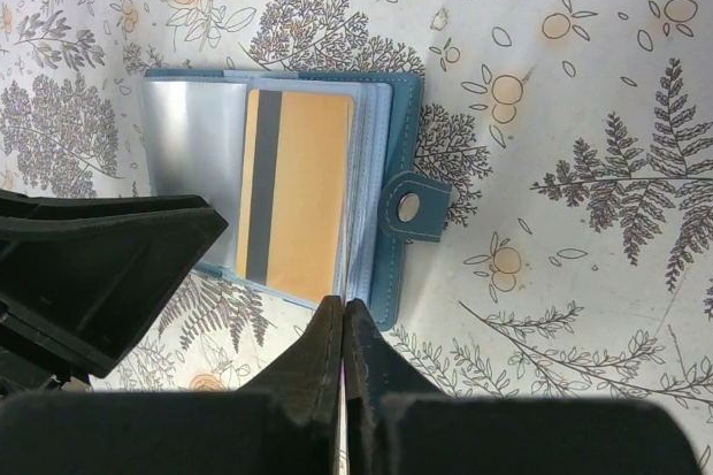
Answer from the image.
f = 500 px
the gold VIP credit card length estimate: 0.08 m
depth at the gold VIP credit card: 0.20 m
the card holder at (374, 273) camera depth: 0.20 m
